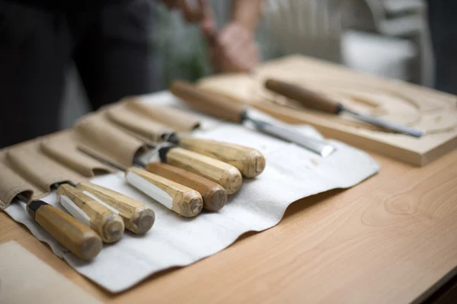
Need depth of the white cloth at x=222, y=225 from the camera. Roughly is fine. It's about 72 centimeters away.
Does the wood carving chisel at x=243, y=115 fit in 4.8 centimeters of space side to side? Yep.
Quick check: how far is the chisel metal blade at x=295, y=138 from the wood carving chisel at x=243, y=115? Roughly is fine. My estimate is 10 centimeters.
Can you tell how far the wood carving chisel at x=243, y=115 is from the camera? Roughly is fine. The wood carving chisel at x=243, y=115 sits about 94 centimeters away.
